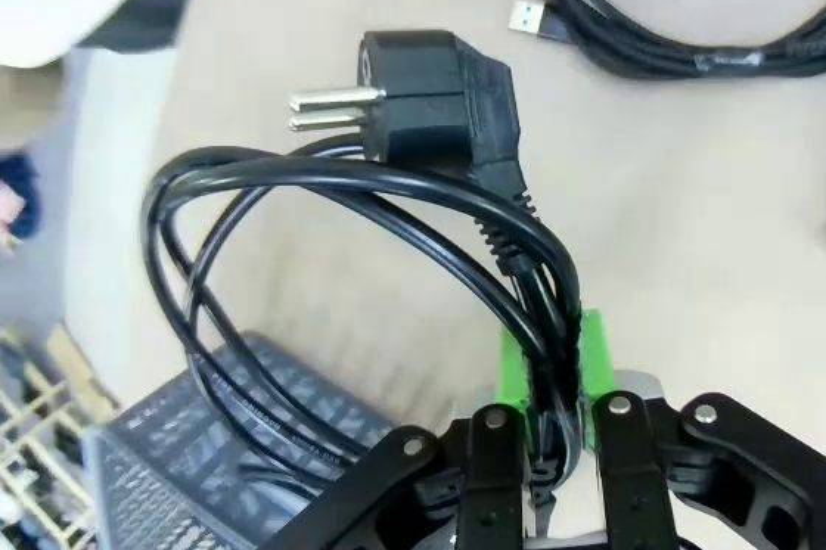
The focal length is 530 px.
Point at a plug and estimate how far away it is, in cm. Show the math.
Position in the image: (431, 105)
Edges: (408, 167), (452, 34)
Size in pixels = sqrt((452 - 408)^2 + (167 - 34)^2) = 140 px
Real size: about 3.2 cm
Distance = focal length * real size / size in pixels = 530 * 3.2 / 140 = 12.1 cm
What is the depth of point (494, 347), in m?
0.266
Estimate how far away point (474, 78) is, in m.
0.119
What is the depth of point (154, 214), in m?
0.135
